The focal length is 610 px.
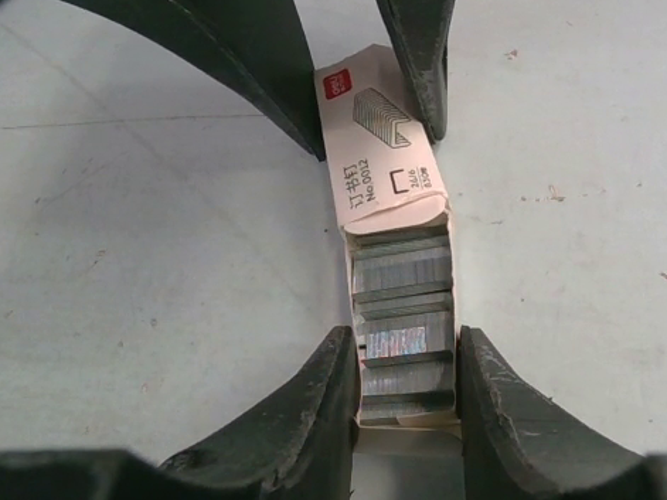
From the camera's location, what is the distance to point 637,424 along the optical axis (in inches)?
5.19

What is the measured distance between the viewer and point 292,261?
18.0 centimetres

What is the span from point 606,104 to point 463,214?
0.058 meters

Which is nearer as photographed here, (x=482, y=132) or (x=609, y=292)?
(x=609, y=292)

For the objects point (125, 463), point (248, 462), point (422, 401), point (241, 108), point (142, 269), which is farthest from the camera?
point (241, 108)

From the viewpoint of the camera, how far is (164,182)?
0.209 meters

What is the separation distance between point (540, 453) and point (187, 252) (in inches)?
5.60

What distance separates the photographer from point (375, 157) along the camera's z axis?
162 mm

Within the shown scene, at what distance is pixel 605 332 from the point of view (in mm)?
145

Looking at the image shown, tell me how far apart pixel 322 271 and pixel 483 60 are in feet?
0.297

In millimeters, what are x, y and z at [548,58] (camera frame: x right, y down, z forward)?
(70, -63, 193)

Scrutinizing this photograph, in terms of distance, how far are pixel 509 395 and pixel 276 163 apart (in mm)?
127

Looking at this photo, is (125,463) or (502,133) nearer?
(125,463)

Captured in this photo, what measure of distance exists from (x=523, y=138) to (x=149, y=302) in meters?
0.122

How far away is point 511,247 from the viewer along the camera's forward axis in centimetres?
16.3

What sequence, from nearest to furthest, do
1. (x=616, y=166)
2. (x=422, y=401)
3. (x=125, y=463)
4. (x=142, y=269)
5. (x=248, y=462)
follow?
(x=125, y=463), (x=248, y=462), (x=422, y=401), (x=616, y=166), (x=142, y=269)

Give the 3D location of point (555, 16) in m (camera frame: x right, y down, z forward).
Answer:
(0.076, -0.080, 0.201)

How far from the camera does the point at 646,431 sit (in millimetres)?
131

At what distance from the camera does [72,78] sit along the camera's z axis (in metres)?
0.249

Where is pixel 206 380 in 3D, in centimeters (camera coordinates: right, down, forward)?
(-3.4, 3.5, 16.9)

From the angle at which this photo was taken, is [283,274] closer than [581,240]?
No

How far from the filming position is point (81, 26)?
0.265m
